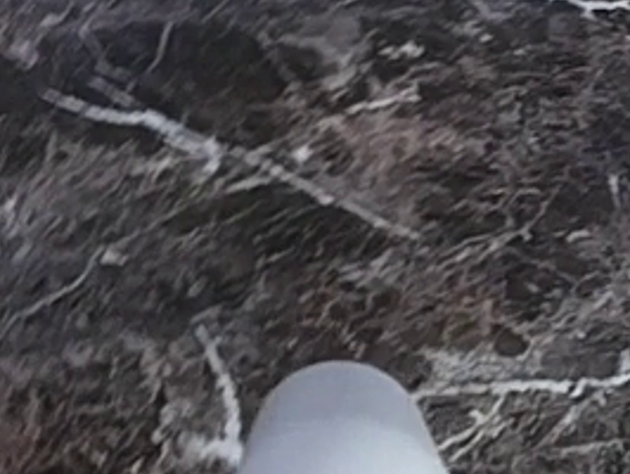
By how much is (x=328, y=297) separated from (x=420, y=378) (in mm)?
46

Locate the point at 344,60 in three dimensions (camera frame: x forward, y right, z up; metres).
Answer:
(0.395, 0.015, 0.087)

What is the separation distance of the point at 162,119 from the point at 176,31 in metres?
0.06

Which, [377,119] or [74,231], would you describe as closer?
[74,231]

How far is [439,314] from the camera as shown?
32.0 cm

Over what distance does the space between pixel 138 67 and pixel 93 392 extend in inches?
6.11

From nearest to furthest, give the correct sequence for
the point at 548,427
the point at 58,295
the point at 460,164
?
the point at 58,295 → the point at 548,427 → the point at 460,164

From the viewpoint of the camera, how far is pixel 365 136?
14.45 inches

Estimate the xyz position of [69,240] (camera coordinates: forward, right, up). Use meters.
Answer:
(0.287, -0.089, -0.002)

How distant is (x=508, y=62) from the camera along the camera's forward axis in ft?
1.44

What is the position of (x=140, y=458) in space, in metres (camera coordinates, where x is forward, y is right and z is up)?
(0.249, -0.055, -0.071)

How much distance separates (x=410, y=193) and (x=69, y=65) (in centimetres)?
15.9

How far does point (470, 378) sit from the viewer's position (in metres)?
0.31

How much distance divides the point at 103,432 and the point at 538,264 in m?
0.20

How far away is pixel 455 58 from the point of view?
0.43 m

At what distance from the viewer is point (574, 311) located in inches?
13.47

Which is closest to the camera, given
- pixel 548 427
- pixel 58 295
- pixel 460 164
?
pixel 58 295

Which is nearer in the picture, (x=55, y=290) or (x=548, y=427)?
(x=55, y=290)

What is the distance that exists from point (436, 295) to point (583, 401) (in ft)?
0.25

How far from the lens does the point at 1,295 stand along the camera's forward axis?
26.5 centimetres

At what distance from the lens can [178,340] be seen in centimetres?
27.8

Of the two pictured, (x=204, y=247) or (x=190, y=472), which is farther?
(x=204, y=247)

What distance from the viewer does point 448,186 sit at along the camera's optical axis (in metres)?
0.36
